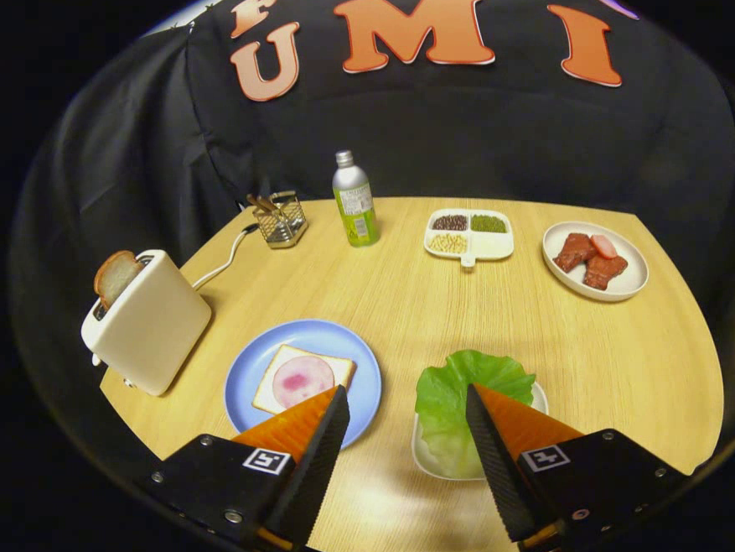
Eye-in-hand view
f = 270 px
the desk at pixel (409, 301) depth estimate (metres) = 0.396
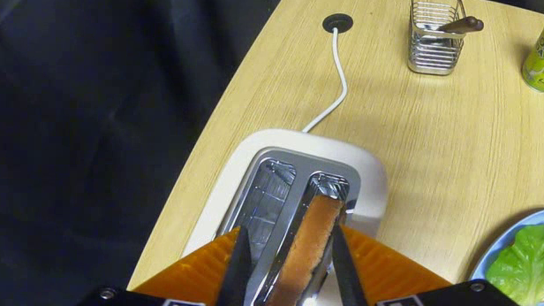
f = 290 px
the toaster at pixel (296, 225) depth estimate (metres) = 0.198
